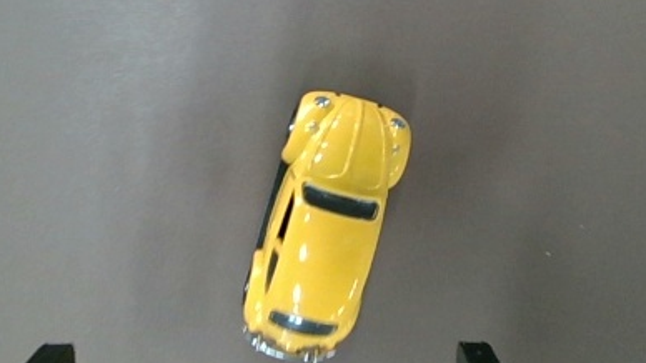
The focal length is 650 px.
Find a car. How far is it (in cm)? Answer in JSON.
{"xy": [328, 225], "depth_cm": 22.1}
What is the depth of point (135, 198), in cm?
26.0
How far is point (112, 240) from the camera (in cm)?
26.1
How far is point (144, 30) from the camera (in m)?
0.253
